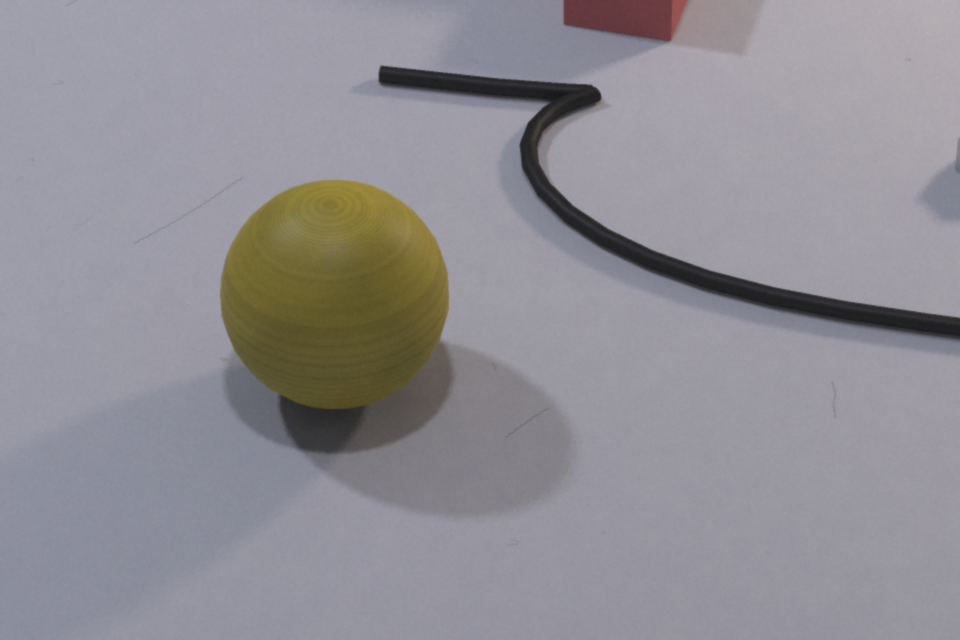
[request] What's the depth to the ball located at (334, 294)? Use meters. Answer in JSON.
[reply] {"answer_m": 1.022}
[request] From this vantage point, how far off is the point at (906, 365)? Use meters. Answer in JSON.
[reply] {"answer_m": 1.085}
[request] How far is the point at (821, 145) from me, looking through this camera? Use meters. Answer in JSON.
[reply] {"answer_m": 1.175}
[request] How far is the point at (905, 503) from where the picture was taken? Use meters. Answer in JSON.
[reply] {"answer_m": 1.035}
